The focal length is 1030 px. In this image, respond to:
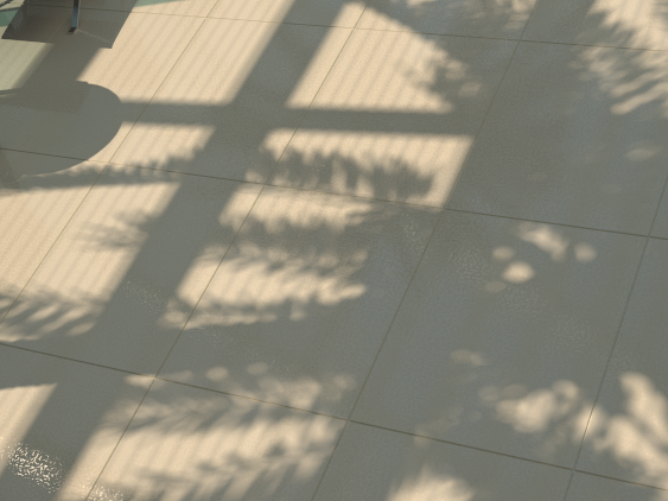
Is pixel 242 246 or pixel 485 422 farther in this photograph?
pixel 242 246

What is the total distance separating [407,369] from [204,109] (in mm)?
1950

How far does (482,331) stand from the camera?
401 cm

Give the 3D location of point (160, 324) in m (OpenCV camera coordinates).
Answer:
(-0.71, 0.29, 4.28)

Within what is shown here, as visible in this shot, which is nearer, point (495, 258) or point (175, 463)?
point (175, 463)

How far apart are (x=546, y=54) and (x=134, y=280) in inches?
84.9

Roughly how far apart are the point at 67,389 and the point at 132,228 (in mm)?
915

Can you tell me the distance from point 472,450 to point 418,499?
27 cm

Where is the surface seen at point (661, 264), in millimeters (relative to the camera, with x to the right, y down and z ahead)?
(1237, 65, 4127)

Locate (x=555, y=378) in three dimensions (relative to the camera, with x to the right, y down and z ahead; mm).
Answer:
(801, 456, 3800)

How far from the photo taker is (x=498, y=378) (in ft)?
12.6

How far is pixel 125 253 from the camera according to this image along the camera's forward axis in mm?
4618

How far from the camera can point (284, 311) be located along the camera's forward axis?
4231 millimetres

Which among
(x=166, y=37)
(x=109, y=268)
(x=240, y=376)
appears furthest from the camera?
(x=166, y=37)

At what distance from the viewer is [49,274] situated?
181 inches

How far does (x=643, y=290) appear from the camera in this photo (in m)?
4.04

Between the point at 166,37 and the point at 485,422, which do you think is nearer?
the point at 485,422

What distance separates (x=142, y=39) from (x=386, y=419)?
2870mm

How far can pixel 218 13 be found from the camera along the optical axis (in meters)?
5.82

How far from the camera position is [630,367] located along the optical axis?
3.79 meters

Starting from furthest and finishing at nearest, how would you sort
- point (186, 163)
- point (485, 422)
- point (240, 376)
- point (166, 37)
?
point (166, 37), point (186, 163), point (240, 376), point (485, 422)

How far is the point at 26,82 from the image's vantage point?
5.67 m

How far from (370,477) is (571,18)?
2.67 meters
